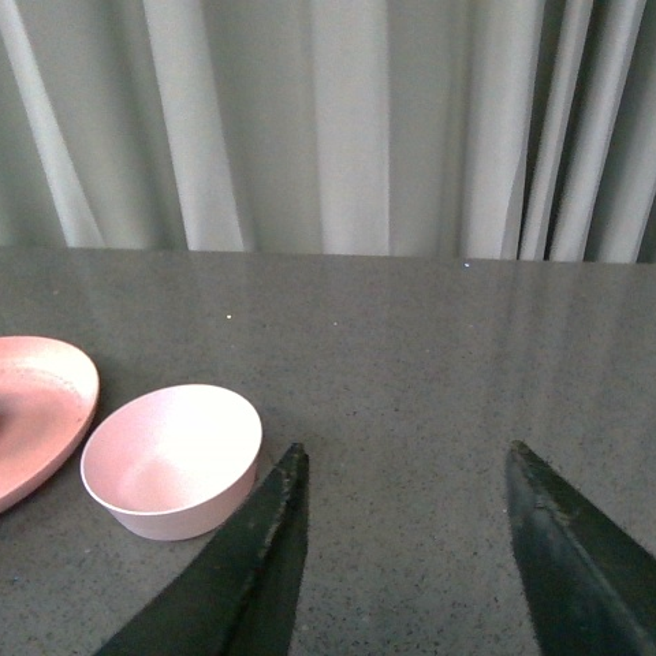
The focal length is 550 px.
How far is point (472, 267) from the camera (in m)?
0.701
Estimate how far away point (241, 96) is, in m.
0.645
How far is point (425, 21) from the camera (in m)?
0.571
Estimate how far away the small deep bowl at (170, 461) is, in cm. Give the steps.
True span ~ 11.8 cm
Edges: (116, 518), (239, 395)
Apparent span = sqrt((239 - 116)**2 + (518 - 395)**2) = 174 px
Depth = focal length * true span / apparent span = 550 * 11.8 / 174 = 37.3 cm
